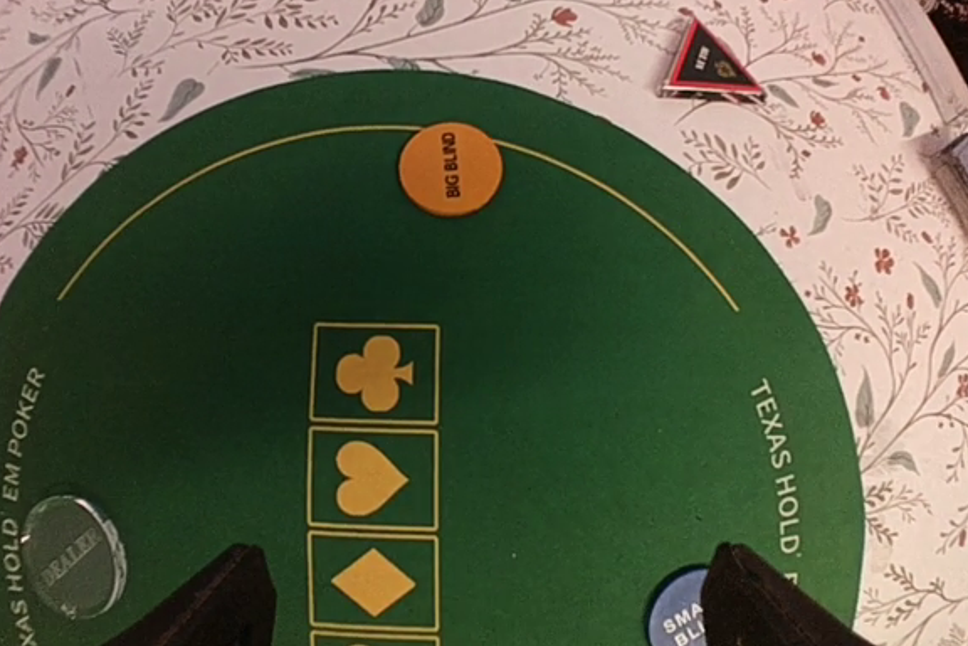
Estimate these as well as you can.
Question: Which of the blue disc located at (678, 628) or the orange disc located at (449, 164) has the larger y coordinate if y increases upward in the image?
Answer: the orange disc

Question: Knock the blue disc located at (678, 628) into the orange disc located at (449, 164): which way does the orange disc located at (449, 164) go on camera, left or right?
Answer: left

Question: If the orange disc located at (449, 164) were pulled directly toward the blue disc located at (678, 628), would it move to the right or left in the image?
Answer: right

